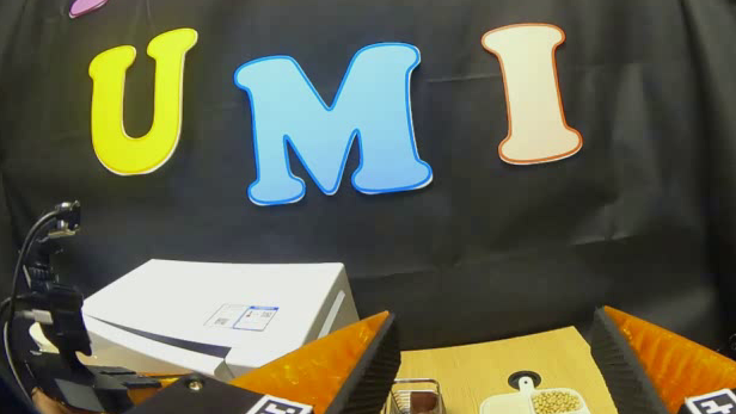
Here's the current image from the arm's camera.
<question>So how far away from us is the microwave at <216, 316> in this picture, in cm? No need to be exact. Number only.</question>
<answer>43</answer>
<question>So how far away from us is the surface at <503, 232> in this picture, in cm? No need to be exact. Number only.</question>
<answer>63</answer>
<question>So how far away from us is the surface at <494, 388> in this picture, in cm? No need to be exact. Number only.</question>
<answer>50</answer>
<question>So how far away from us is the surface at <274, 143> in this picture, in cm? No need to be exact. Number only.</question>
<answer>64</answer>
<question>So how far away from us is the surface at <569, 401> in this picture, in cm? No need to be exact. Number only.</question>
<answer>41</answer>
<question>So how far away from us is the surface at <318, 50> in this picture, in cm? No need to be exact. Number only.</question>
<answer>60</answer>
